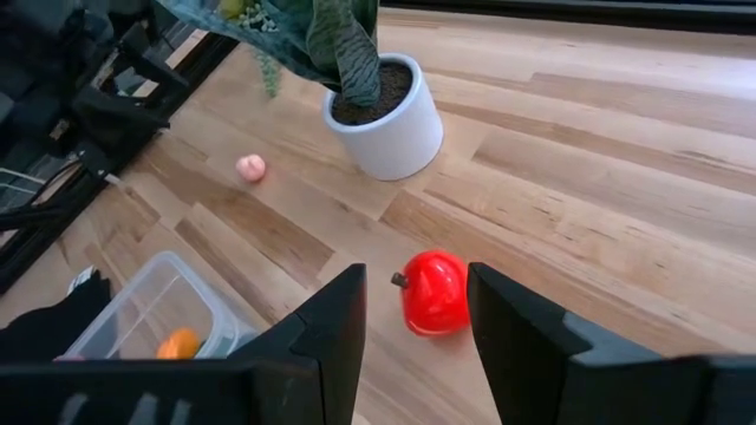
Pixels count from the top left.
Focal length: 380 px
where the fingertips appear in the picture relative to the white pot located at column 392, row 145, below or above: below
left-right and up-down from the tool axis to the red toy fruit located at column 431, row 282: right by 2.0 cm; down by 7.4 cm
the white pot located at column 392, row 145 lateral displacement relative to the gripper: left by 0.4 cm
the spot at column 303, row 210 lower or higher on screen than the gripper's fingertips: higher
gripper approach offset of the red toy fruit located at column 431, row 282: 12.2 cm
